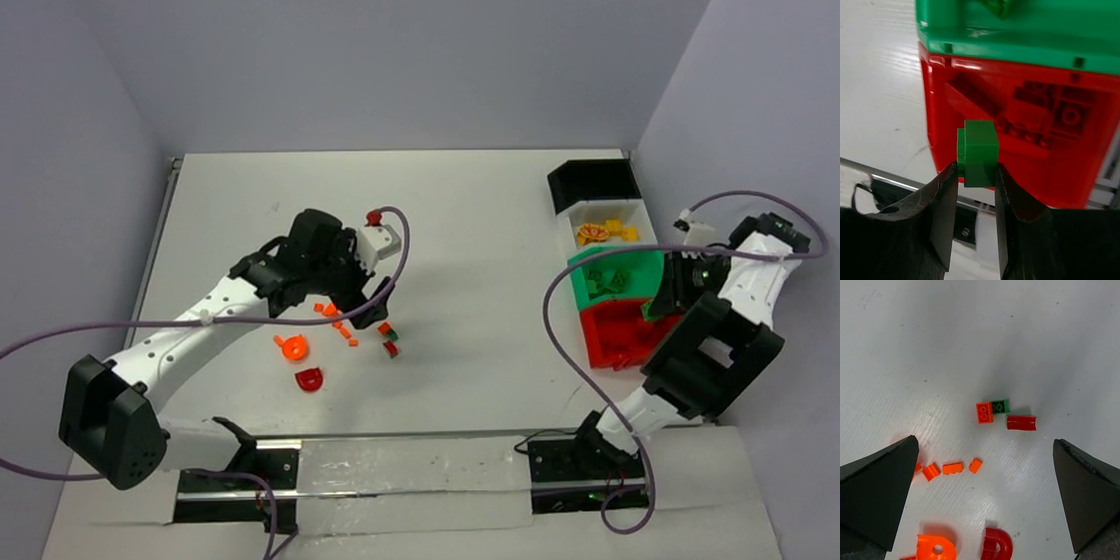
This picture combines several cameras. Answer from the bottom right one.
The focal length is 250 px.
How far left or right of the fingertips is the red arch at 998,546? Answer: Right by 1.1 centimetres
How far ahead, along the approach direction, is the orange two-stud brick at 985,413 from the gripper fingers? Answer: 9.8 centimetres
